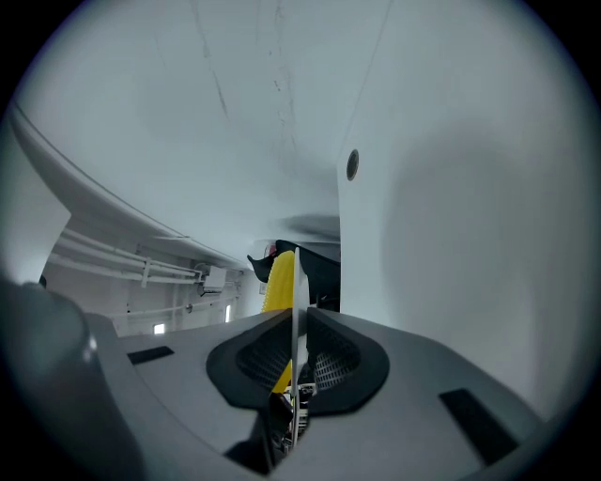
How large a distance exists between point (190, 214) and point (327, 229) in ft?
3.292

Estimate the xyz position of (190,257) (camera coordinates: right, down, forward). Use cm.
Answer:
(-274.8, 45.4, 292.3)

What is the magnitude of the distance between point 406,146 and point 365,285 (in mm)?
204

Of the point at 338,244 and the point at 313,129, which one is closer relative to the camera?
the point at 313,129

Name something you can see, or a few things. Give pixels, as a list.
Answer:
- plate (296, 281)

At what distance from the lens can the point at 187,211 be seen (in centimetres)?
81.5

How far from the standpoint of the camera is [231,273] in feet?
15.345

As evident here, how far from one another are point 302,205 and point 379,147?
544 millimetres

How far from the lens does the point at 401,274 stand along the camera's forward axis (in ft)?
0.445

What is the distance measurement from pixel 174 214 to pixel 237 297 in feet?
15.476

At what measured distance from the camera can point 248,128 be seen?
315 mm

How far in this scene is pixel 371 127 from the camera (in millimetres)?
195

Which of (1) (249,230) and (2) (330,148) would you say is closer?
(2) (330,148)

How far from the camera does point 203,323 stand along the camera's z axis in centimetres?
347.9

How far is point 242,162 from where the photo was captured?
0.442 meters

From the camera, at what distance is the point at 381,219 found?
18.3 cm

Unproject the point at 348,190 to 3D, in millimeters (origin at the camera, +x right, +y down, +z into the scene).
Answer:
(109, -117, 321)

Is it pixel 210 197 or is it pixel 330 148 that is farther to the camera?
pixel 210 197
